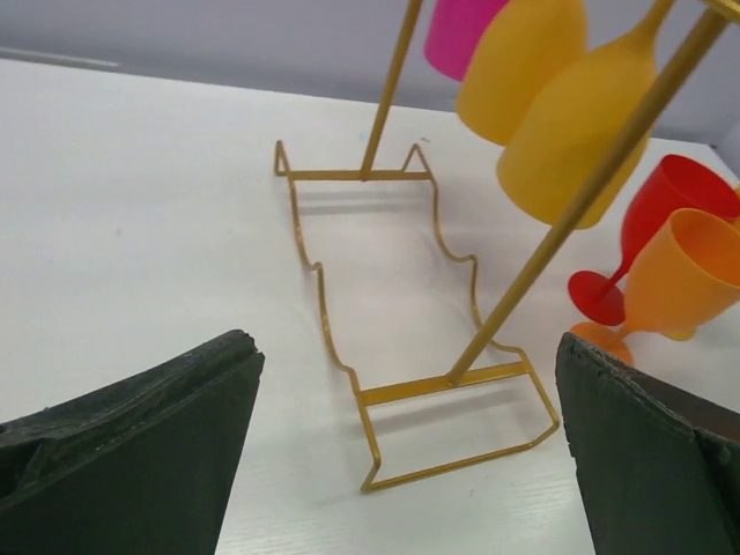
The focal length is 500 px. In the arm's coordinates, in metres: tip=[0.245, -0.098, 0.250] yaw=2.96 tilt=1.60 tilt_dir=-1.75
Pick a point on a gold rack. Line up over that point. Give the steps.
Gold rack: pixel (688, 57)
Spot straight below the gripper: (308, 543)
Offset right in the picture ≈ 0.094 m
Offset up in the picture ≈ 0.108 m
Picture right, in the arm's axes = (cos(yaw), sin(yaw)) = (cos(2.96), sin(2.96)) = (-0.984, 0.181)
Picture up, in the arm's axes = (-sin(yaw), cos(yaw)) = (-0.181, -0.984)
Move = offset right · picture right + offset up · picture up = 0.094 · (-0.984, 0.181) + 0.108 · (-0.181, -0.984) = (-0.112, -0.089) m
New position = tip + move = (0.245, -0.098) + (-0.112, -0.089) = (0.133, -0.187) m
Distance to move = √((-0.112)² + (-0.089)²) = 0.143 m
Lined up to begin with (within 0.02 m)? 0.143 ≥ 0.02, so no
